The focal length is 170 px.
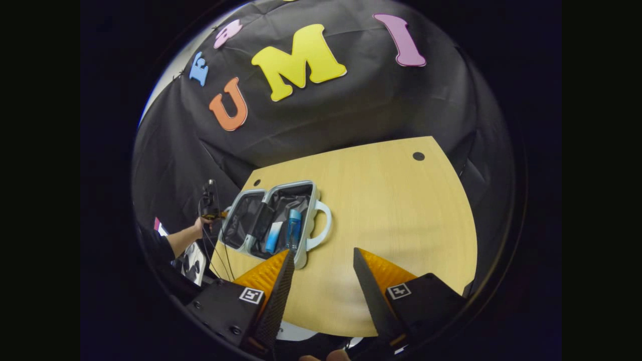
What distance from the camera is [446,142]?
0.60 m

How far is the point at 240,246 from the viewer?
0.49 metres

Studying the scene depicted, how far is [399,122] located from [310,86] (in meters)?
0.41

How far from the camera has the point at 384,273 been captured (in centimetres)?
9.4

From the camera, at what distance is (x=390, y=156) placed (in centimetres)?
61.0

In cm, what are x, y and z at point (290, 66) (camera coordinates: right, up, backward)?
(-12.7, 53.0, -46.2)

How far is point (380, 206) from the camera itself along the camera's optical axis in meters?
0.47

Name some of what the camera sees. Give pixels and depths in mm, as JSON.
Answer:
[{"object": "white-blue tube", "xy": [273, 237], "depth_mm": 474}, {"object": "blue bottle", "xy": [293, 228], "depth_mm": 459}, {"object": "table", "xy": [391, 210], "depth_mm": 441}]

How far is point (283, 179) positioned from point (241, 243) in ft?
1.33

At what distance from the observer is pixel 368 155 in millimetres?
665

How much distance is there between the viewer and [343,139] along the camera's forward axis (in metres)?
0.72

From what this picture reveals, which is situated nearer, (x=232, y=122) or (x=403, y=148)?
(x=403, y=148)

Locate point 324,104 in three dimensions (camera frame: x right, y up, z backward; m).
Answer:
(0.008, 0.373, -0.587)

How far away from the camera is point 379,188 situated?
20.43 inches

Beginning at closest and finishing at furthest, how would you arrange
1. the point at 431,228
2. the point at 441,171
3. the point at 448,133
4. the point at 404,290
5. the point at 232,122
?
the point at 404,290 → the point at 431,228 → the point at 441,171 → the point at 448,133 → the point at 232,122

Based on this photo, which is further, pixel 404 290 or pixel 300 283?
pixel 300 283

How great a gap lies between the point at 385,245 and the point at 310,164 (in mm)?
555

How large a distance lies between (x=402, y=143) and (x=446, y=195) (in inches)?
14.02
